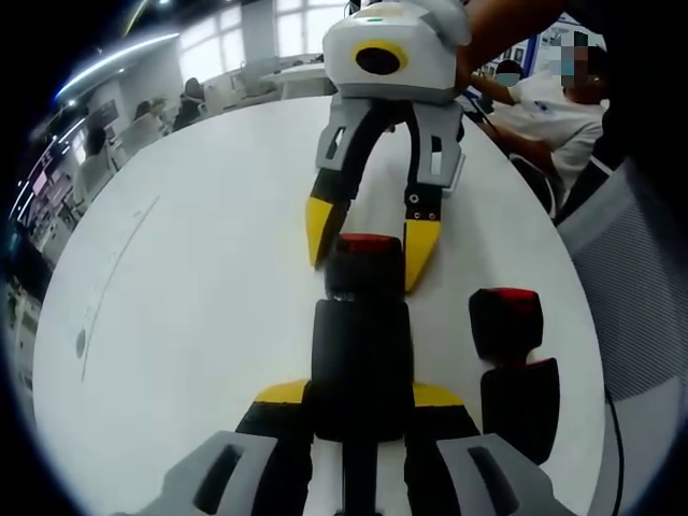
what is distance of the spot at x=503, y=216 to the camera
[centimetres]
Estimated at 21.6 centimetres.
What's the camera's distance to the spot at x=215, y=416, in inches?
About 4.2 inches from the camera.
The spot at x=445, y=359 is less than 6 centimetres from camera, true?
No
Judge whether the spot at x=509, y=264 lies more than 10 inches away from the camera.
No
